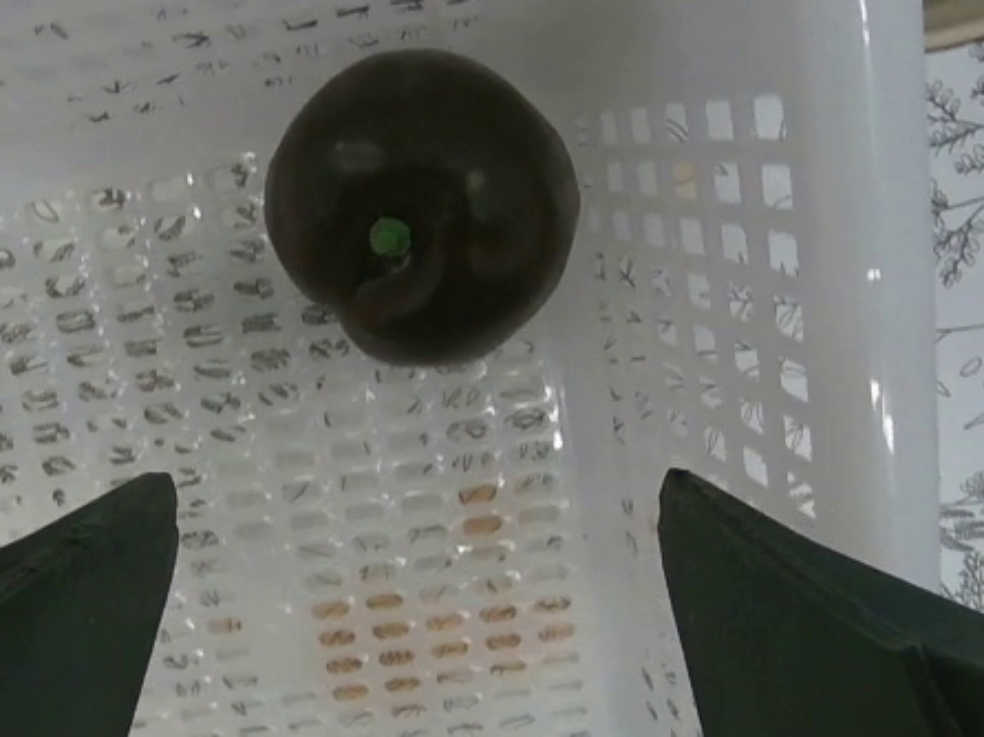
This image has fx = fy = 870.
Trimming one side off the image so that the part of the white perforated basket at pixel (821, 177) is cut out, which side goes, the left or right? right
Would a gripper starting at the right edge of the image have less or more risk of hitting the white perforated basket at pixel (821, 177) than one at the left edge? more
